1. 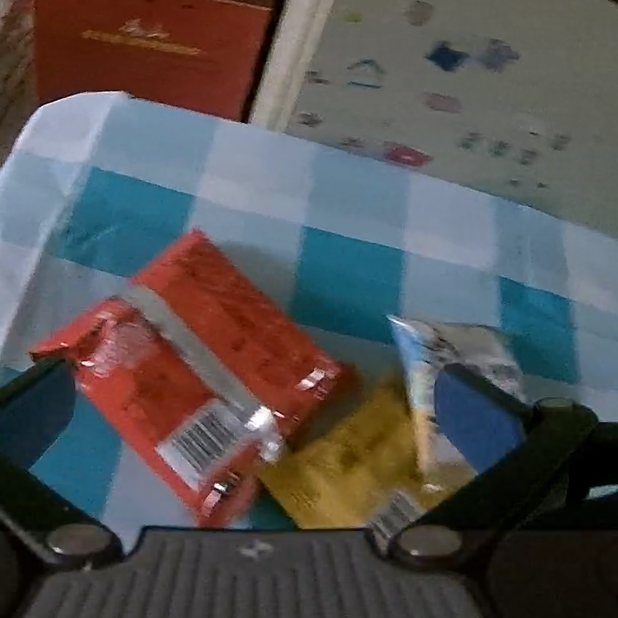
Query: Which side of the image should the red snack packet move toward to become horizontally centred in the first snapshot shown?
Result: Right
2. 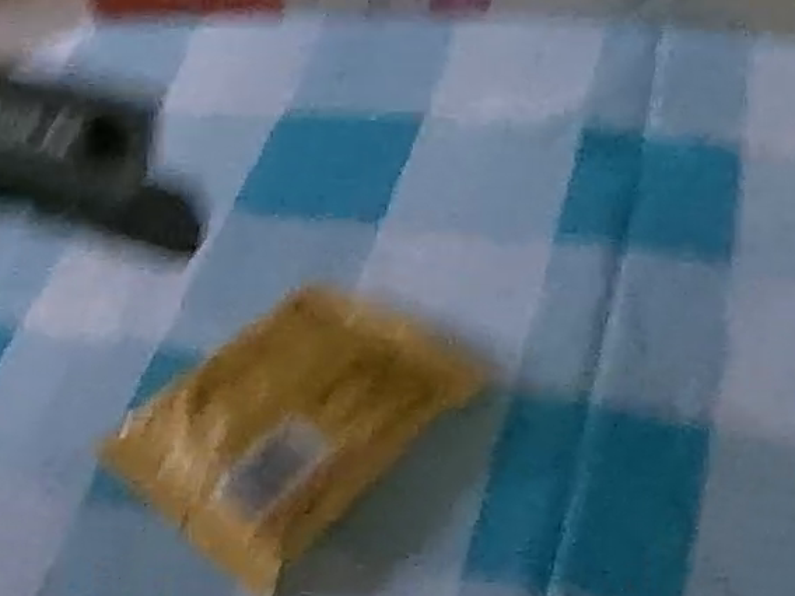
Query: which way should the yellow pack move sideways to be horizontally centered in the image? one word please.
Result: Right
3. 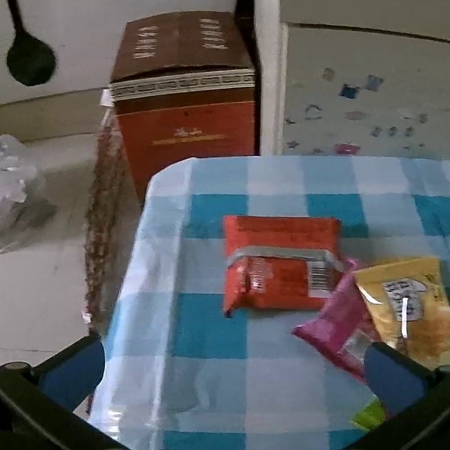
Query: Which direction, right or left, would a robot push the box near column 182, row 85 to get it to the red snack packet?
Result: Right
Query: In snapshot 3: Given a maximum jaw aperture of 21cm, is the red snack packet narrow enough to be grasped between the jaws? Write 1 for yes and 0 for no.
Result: 1
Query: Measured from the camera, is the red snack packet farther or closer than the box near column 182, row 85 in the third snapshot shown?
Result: Closer
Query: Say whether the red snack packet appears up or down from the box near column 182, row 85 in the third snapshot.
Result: Down
